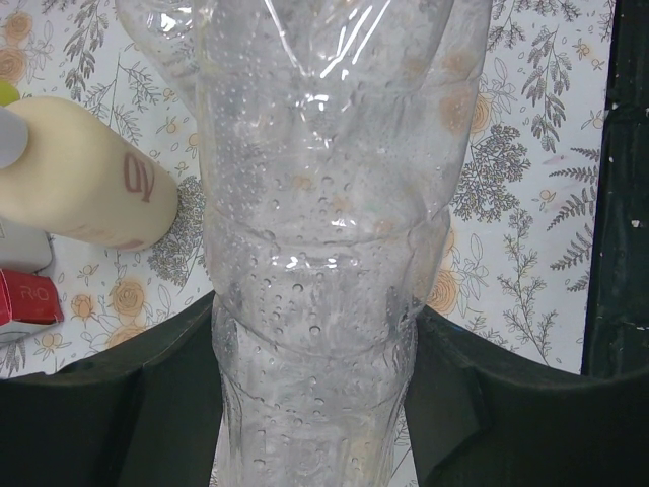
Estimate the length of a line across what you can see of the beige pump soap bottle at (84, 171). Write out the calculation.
True size ≈ 7.3 cm
Endpoints: (68, 237), (98, 120)
Size in the image = √((98 − 68)² + (237 − 120)²) = 121 px
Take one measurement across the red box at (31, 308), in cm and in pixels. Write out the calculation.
True size ≈ 4.5 cm
Endpoints: (31, 275), (31, 333)
Size in the image = 333 − 275 = 58 px
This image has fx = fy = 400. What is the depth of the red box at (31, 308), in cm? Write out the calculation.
Distance from the camera = focal length × true size / size in the image = 400 × 4.5 / 58 = 31.0 cm
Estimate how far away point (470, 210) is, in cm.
30.7
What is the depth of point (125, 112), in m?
0.345
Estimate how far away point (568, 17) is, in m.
0.325
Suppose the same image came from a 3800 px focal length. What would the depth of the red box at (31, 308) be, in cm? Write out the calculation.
Distance from the camera = focal length × true size / size in the image = 3800 × 4.5 / 58 = 294.8 cm
